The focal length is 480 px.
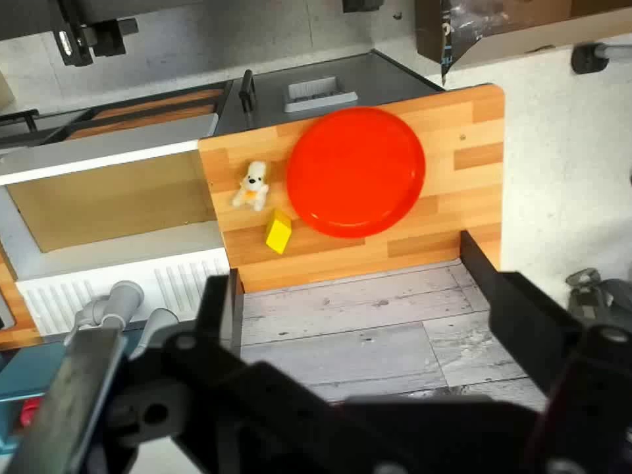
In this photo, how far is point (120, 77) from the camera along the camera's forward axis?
1.127 m

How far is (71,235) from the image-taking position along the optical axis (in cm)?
79.0

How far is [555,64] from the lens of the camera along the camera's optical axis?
1.182 meters

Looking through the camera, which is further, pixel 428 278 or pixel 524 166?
pixel 524 166

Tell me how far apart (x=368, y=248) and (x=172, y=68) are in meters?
0.728

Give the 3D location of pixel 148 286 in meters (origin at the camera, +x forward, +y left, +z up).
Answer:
(0.753, 0.267, -0.079)

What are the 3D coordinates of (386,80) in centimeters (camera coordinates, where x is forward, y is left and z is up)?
(76.3, -10.8, 24.4)

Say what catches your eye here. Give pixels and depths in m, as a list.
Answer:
- block (278,232): 0.632 m
- toy dog (253,187): 0.625 m
- wooden worktop (463,191): 0.667 m
- sink (144,246): 0.764 m
- orange plate (355,172): 0.644 m

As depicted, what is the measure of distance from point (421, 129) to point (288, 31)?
62.0 centimetres

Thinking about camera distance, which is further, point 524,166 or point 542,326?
point 524,166

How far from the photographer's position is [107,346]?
10.2 cm

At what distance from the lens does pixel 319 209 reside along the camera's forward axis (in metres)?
0.665

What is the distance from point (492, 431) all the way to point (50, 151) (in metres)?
0.790

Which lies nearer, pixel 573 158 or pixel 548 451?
pixel 548 451

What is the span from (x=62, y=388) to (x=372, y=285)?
61.7 centimetres

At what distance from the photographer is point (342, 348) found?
595 mm

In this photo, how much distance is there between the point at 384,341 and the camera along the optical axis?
0.596 metres

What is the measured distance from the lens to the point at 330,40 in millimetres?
1125
